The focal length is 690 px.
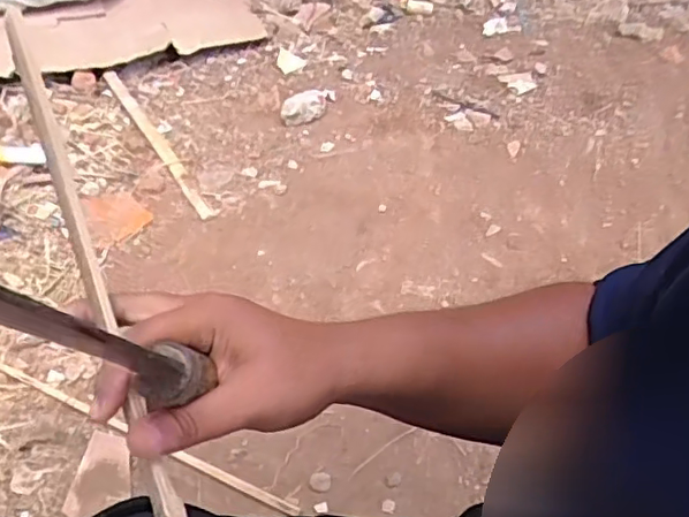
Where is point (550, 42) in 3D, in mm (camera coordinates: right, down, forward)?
(534, -562, 1797)

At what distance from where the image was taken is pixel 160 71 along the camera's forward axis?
1.728 meters

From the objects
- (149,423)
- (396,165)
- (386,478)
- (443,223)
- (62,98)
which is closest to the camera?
(149,423)

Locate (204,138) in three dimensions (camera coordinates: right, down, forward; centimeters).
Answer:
(-31.0, -26.5, 152.3)

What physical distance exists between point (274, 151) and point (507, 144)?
0.494 m

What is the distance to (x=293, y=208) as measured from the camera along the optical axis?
4.458ft

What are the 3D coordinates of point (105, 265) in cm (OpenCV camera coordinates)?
(-44.6, 1.3, 127.8)

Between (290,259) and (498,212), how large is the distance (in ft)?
1.341

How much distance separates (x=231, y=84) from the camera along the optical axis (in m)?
1.701

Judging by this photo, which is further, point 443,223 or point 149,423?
point 443,223

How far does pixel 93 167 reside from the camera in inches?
57.92

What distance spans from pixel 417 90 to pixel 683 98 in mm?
593

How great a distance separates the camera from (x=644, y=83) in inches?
62.89

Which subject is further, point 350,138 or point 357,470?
point 350,138

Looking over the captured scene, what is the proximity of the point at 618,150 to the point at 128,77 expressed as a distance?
1.157m

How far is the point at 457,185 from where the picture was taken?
1367 millimetres

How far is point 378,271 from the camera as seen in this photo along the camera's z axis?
1.234 meters

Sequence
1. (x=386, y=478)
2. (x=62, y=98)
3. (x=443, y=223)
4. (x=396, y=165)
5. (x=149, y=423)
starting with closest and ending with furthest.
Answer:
(x=149, y=423) → (x=386, y=478) → (x=443, y=223) → (x=396, y=165) → (x=62, y=98)

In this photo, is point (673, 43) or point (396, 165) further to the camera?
point (673, 43)

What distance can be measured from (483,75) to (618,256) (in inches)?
26.26

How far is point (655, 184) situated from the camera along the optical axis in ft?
4.434

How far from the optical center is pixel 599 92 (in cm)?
158.0

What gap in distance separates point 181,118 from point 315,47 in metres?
0.459
